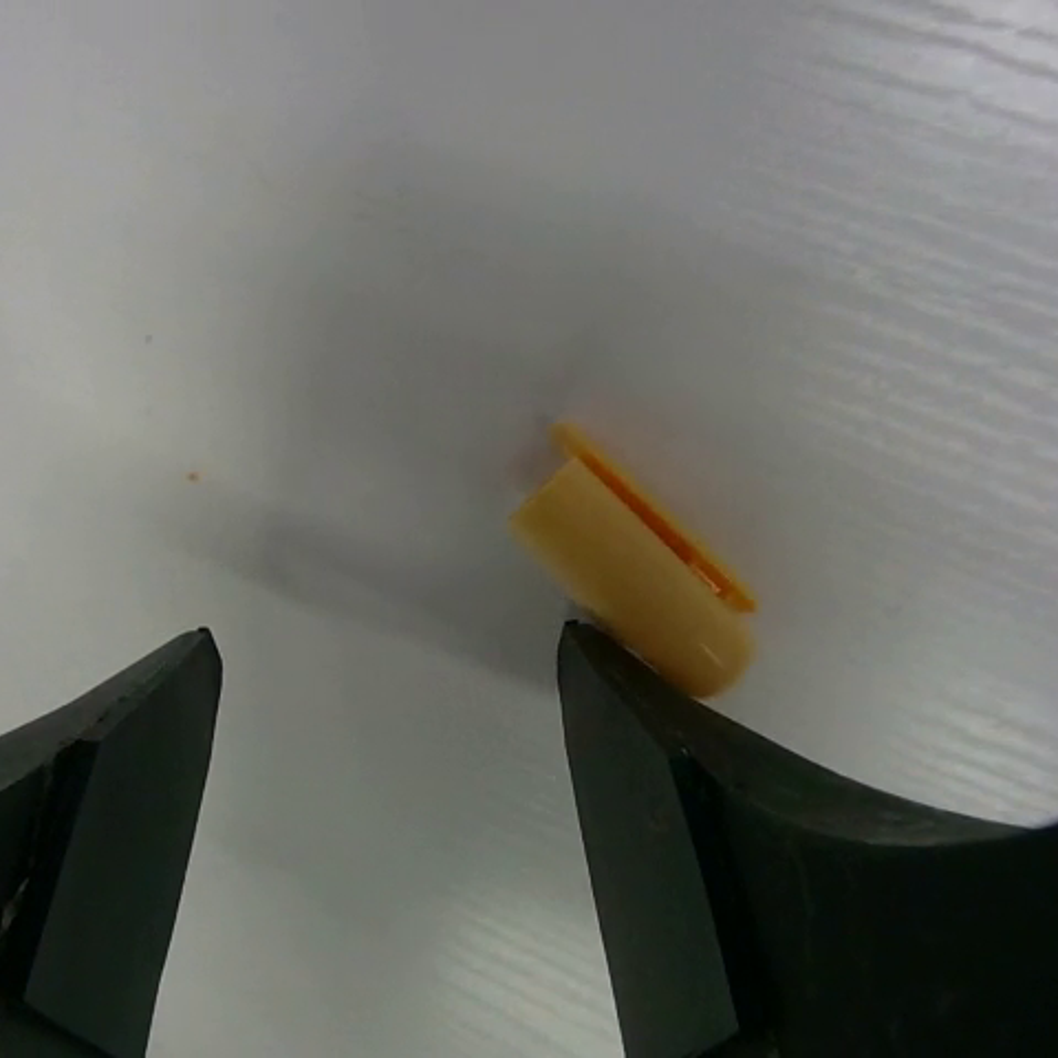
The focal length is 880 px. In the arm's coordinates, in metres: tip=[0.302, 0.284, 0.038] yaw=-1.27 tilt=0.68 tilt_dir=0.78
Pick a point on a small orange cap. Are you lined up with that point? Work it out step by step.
Small orange cap: at (635, 583)
Spot straight below the gripper: (411, 625)
Gap right in the picture ~ 0.040 m
Gap up in the picture ~ 0.016 m
Picture right, in the arm's axes = (cos(yaw), sin(yaw)) = (cos(-1.27), sin(-1.27)) = (0.296, -0.955)
Picture up, in the arm's axes = (-sin(yaw), cos(yaw)) = (0.955, 0.296)
Move = gap right * picture right + gap up * picture up = 0.040 * (0.296, -0.955) + 0.016 * (0.955, 0.296) = (0.027, -0.033) m
Target = tip + move = (0.302, 0.284) + (0.027, -0.033) = (0.329, 0.251) m
Distance to move = sqrt(0.027**2 + (-0.033)**2) = 0.043 m
Lined up (within 0.02 m)? 0.043 >= 0.02, so no
